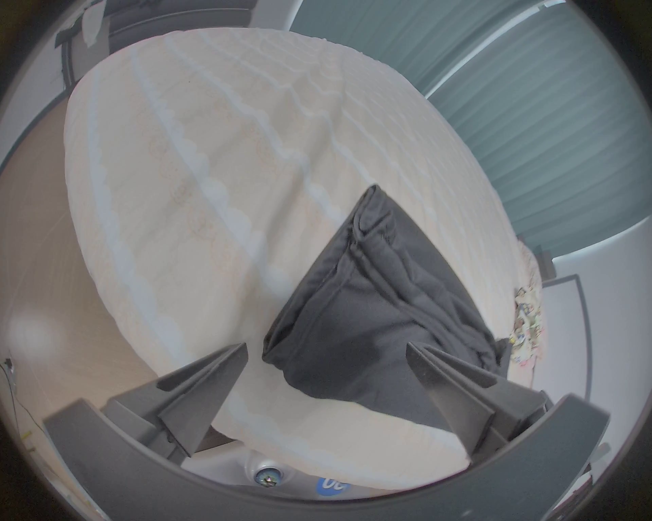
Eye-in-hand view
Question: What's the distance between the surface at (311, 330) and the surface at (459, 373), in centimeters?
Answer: about 8.6 centimetres

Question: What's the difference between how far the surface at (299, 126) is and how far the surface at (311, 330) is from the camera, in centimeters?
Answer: about 5.3 centimetres

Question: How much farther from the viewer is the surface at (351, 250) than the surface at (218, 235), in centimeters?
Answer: about 3.7 centimetres

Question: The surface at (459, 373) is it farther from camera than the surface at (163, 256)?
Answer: no

